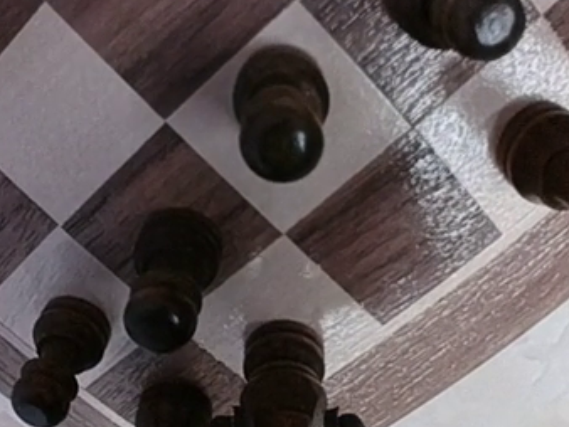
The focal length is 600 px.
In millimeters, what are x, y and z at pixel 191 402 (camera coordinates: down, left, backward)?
(42, 20, -125)

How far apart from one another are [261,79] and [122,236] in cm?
4.3

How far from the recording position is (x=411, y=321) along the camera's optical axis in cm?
12.0

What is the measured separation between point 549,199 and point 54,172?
0.285ft

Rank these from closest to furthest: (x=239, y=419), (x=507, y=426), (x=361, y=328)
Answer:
(x=239, y=419) < (x=361, y=328) < (x=507, y=426)

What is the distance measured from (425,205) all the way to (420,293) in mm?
20

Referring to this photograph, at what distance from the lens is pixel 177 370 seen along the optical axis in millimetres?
125

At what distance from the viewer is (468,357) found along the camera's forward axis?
0.412 ft

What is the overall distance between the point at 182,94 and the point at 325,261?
0.135ft

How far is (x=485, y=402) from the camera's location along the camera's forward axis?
0.165m

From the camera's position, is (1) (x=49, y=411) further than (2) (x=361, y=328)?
No

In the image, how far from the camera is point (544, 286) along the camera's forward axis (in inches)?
4.63

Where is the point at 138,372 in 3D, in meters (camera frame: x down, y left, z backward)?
(0.035, 0.032, -0.126)

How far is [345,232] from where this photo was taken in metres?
0.111

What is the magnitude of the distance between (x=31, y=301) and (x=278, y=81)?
0.072m

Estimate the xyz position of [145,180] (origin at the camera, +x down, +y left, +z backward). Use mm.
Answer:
(-6, 25, -105)

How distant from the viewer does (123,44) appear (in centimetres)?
9.4

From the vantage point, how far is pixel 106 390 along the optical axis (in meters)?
0.128

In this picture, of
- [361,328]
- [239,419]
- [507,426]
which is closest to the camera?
[239,419]

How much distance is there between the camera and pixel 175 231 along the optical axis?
0.341 ft

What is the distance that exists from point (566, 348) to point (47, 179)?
0.143 m

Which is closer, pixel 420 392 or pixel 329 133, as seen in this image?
pixel 329 133

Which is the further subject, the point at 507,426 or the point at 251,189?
the point at 507,426
